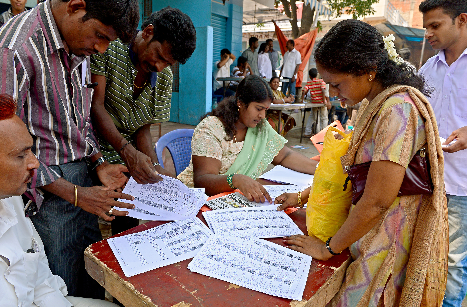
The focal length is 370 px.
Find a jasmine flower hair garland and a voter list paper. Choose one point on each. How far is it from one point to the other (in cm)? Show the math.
Jasmine flower hair garland: pixel (392, 49), depth: about 104.7 cm
Voter list paper: pixel (253, 265), depth: about 103.6 cm
Offset across the image: about 72.5 cm
Depth offset = 104.7 - 103.6 = 1.1 cm
Straight-line distance = sqrt(offset across the image^2 + depth offset^2) = sqrt(72.5^2 + 1.1^2) = 72.5 cm
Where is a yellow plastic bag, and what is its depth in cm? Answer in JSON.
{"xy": [329, 189], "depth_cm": 116.0}
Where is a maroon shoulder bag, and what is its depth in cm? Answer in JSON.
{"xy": [409, 181], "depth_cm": 98.8}
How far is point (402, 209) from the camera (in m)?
1.046
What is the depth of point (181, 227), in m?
1.220
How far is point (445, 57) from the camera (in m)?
1.723
